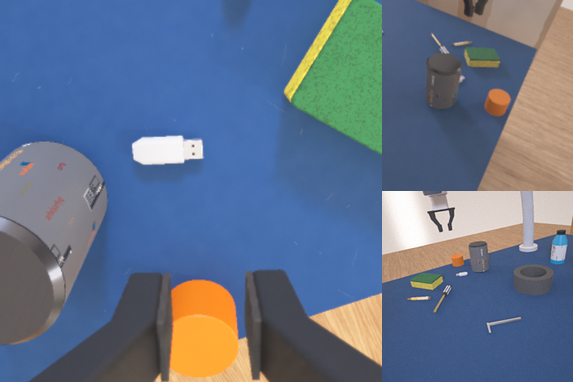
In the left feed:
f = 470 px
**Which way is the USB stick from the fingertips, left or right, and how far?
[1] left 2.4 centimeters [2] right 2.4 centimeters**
1

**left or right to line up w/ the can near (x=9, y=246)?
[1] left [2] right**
1

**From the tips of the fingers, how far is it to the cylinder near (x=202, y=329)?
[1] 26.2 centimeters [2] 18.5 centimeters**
2

